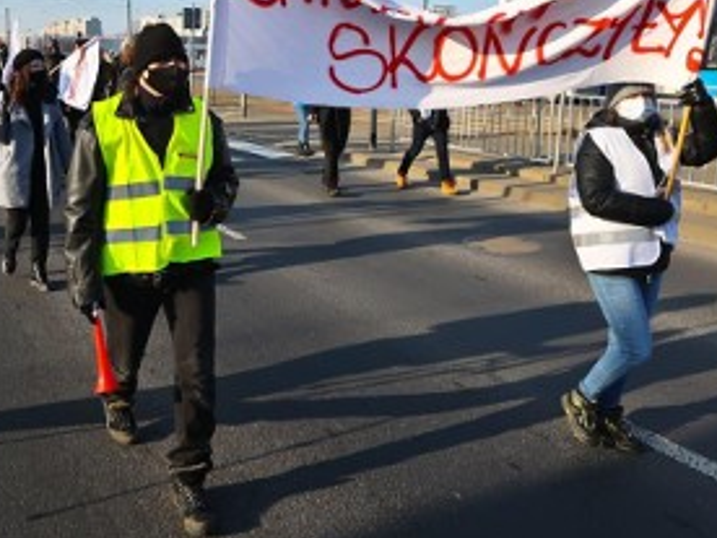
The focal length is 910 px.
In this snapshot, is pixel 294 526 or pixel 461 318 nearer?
pixel 294 526

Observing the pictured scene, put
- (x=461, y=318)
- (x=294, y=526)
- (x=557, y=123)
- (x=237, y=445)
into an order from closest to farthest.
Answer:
(x=294, y=526), (x=237, y=445), (x=461, y=318), (x=557, y=123)

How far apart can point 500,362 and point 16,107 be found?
406 centimetres

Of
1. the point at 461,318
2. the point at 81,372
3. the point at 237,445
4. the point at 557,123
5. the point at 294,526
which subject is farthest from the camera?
the point at 557,123

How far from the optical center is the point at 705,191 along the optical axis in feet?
37.5

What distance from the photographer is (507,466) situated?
4130mm

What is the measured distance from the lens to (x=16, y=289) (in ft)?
22.1

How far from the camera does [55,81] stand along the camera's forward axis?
7.45m

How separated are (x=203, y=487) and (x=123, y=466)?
448 millimetres

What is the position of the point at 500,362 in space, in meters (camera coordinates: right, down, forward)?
(0.81, 0.54, 5.52)

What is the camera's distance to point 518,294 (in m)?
7.13

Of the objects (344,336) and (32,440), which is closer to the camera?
(32,440)

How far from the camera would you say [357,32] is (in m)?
3.91

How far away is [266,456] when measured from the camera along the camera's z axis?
4106mm

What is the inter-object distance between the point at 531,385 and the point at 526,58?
6.19ft

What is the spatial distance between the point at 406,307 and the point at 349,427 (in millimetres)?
2238

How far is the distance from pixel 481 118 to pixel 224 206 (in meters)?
14.2

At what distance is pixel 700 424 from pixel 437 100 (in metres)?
2.09

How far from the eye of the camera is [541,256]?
856cm

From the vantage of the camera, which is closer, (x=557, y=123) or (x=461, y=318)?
(x=461, y=318)

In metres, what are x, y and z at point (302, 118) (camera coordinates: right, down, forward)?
(-1.05, -2.78, 16.53)

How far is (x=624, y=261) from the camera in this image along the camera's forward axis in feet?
13.3

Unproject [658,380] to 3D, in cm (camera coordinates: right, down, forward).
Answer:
(163, 61, 529)
